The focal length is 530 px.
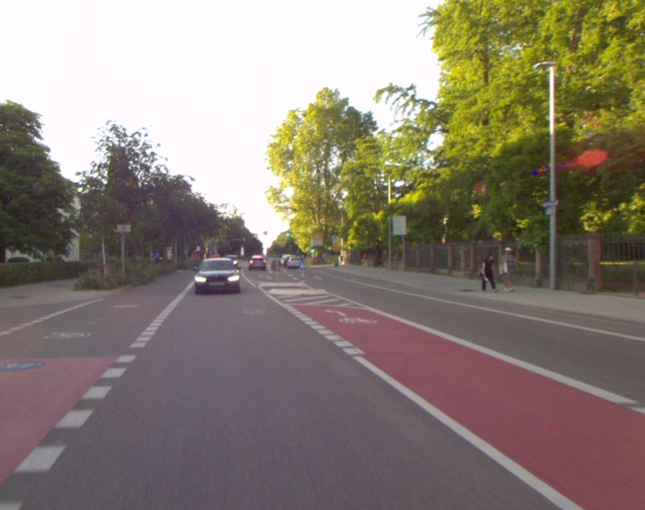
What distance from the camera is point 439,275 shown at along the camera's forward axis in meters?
37.4

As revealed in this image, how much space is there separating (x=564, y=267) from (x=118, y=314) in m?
19.8

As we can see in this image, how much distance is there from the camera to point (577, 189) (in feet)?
75.0

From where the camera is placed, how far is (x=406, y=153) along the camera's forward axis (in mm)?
37908

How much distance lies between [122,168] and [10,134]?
9859 mm

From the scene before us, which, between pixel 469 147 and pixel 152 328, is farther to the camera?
pixel 469 147

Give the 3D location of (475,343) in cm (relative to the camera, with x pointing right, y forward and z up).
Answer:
(267, 1085, -166)

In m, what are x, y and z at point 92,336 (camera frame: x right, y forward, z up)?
(-4.94, 10.51, -1.76)

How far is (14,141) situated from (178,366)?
114 ft

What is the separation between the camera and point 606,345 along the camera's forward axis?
36.9ft

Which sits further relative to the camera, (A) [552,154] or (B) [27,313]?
(A) [552,154]

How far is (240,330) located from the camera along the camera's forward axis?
11.8 meters

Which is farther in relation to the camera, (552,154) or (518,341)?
(552,154)

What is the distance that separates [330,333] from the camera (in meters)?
11.4

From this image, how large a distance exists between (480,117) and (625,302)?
719 inches

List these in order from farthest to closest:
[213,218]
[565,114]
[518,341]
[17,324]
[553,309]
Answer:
[213,218] > [565,114] > [553,309] > [17,324] > [518,341]

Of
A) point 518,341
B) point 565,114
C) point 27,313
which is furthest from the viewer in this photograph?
point 565,114

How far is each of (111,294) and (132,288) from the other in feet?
15.5

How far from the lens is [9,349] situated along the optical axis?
29.2 feet

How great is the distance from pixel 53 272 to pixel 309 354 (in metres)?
28.6

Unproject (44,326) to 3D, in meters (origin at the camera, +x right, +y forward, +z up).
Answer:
(-6.99, 12.05, -1.79)

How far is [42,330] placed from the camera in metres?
11.4

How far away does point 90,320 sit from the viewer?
13.0 metres
